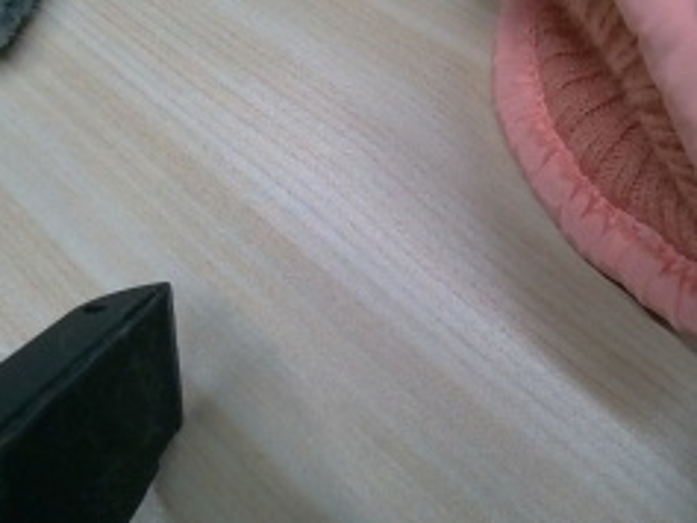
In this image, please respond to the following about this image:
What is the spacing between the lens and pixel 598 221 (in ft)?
0.345

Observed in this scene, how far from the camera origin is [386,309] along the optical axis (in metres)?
0.107

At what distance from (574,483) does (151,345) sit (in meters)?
0.062

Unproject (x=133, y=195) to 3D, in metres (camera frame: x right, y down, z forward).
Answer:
(-0.039, -0.012, 0.123)

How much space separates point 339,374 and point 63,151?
0.071m

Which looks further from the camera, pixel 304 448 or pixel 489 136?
pixel 489 136

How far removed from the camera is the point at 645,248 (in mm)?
100

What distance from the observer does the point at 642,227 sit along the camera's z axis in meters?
0.102

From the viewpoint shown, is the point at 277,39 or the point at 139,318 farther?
the point at 277,39

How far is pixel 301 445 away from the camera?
9.9 centimetres

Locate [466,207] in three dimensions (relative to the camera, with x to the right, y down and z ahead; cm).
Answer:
(2.2, -1.0, 11.4)

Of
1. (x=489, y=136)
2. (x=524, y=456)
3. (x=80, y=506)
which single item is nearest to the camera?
(x=80, y=506)

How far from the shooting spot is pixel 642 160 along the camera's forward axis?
0.099 meters

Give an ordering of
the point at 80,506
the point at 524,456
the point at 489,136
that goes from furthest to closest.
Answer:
the point at 489,136
the point at 524,456
the point at 80,506

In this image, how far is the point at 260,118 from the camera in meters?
0.128

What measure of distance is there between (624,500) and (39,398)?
0.078 meters

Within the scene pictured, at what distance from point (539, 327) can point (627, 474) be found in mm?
26

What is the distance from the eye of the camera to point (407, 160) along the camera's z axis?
0.120 meters

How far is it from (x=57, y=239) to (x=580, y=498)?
0.098 metres

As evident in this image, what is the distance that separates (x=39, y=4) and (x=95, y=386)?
0.117 metres

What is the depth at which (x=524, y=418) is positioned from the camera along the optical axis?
0.097 meters

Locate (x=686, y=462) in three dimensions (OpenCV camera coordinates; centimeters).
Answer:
(5.1, 3.0, 9.1)
